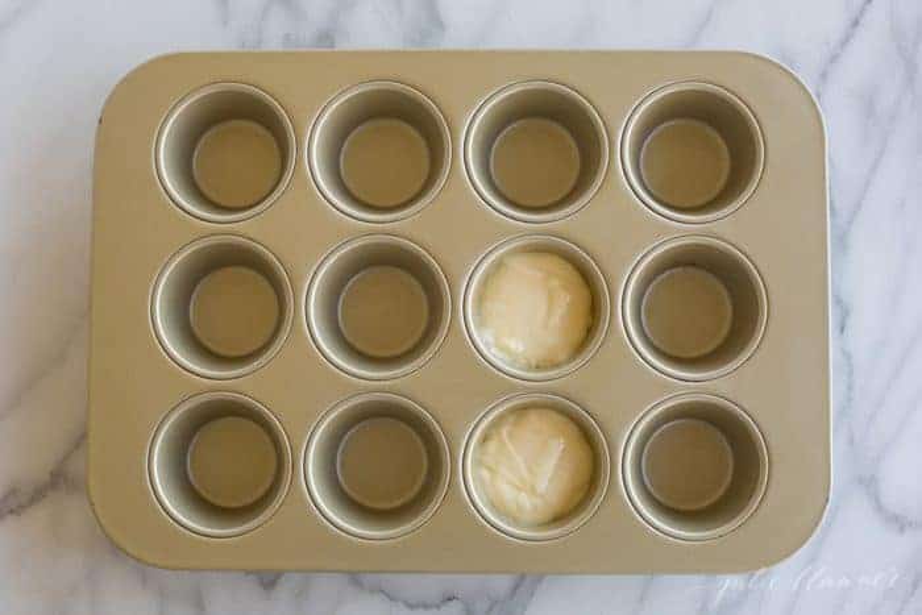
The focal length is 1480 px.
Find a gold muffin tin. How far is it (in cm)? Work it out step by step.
Pixel: (389, 267)
Edges: (94, 315), (826, 299)
Size in pixels = sqrt((826 - 94)^2 + (315 - 299)^2) = 732 px
Real size: about 37.3 cm
Distance from the camera = focal length * real size / size in pixels = 1480 * 37.3 / 732 = 75.4 cm
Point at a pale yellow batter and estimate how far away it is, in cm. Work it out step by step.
Pixel: (534, 465)
Edges: (511, 520), (557, 412)
Size in pixels = sqrt((557 - 511)^2 + (520 - 412)^2) = 117 px
Real size: about 6.1 cm
Distance from the camera = focal length * real size / size in pixels = 1480 * 6.1 / 117 = 77.2 cm
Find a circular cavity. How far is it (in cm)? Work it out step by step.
Pixel: (377, 466)
Edges: (369, 539), (383, 393)
Size in pixels = sqrt((383 - 369)^2 + (539 - 393)^2) = 147 px
Real size: about 7.8 cm
Distance from the camera = focal length * real size / size in pixels = 1480 * 7.8 / 147 = 78.5 cm
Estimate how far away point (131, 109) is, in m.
0.758
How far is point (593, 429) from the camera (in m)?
0.749
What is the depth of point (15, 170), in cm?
83.5
